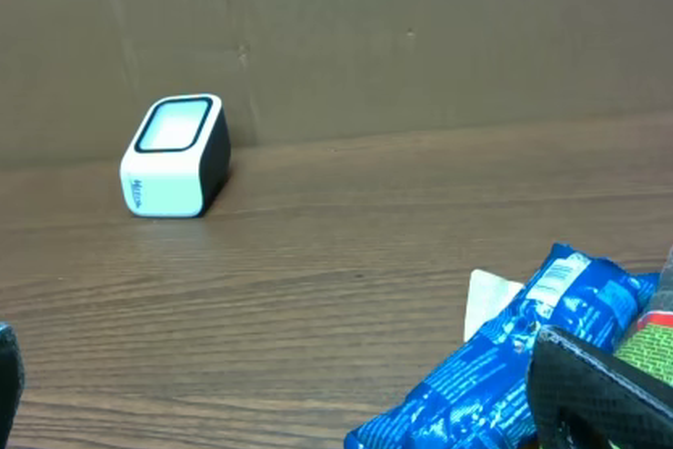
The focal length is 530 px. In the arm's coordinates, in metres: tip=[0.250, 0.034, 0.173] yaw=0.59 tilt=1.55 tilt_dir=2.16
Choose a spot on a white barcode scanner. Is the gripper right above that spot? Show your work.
White barcode scanner: at (176, 157)
Spot straight below the gripper: below the image
Gap right in the image: about -0.119 m
Gap up in the image: about 0.395 m
Image right, in the arm's axes = (cos(yaw), sin(yaw)) = (cos(0.59), sin(0.59)) = (0.831, 0.556)
Image up, in the arm's axes = (-sin(yaw), cos(yaw)) = (-0.556, 0.831)
Move = gap right * image right + gap up * image up = -0.119 * (0.831, 0.556) + 0.395 * (-0.556, 0.831) = (-0.319, 0.262) m
New position = tip + move = (0.250, 0.034) + (-0.319, 0.262) = (-0.069, 0.296) m
Distance to move = sqrt((-0.319)^2 + 0.262^2) = 0.413 m
Lined up (within 0.02 m)? 0.413 >= 0.02, so no
